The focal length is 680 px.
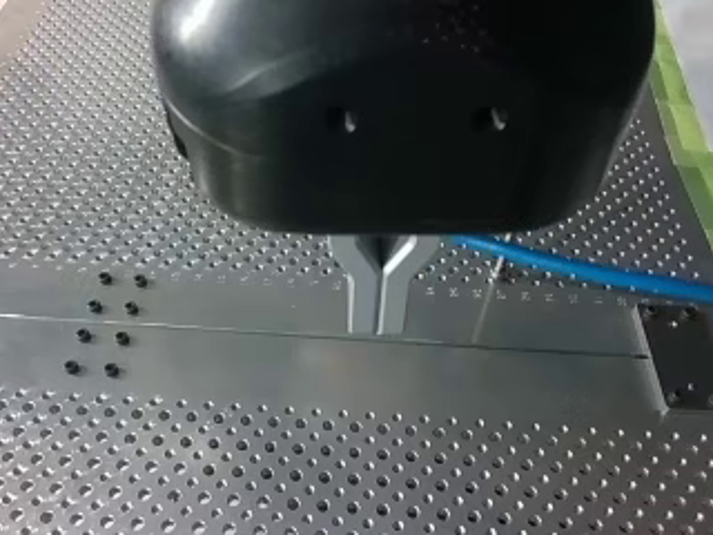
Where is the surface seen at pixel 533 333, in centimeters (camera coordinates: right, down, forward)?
(14.3, 5.3, 55.5)

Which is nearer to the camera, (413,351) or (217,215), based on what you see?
(413,351)

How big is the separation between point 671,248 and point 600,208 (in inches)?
2.85

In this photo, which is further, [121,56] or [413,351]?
[121,56]

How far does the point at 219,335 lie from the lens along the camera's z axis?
537 mm

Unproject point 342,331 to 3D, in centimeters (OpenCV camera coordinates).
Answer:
(-1.2, 5.2, 54.7)

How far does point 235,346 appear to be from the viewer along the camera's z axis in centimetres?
53.0

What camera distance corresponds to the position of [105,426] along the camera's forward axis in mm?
478

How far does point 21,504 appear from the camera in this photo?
0.436m

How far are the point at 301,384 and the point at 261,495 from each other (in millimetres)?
91

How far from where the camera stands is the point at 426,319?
1.833ft

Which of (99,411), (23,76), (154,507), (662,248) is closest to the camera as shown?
(154,507)

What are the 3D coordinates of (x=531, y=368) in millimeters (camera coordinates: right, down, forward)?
(136, 79, 533)

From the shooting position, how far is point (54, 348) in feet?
1.703

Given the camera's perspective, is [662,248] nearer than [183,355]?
No

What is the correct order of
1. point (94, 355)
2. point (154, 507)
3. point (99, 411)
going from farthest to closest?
point (94, 355), point (99, 411), point (154, 507)

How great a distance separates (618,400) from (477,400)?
106mm

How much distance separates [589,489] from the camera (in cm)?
46.7

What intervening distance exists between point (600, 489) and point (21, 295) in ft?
1.547

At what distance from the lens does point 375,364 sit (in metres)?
0.527

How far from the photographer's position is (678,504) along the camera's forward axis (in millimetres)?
464

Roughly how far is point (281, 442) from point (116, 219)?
0.911ft

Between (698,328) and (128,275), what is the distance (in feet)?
1.558
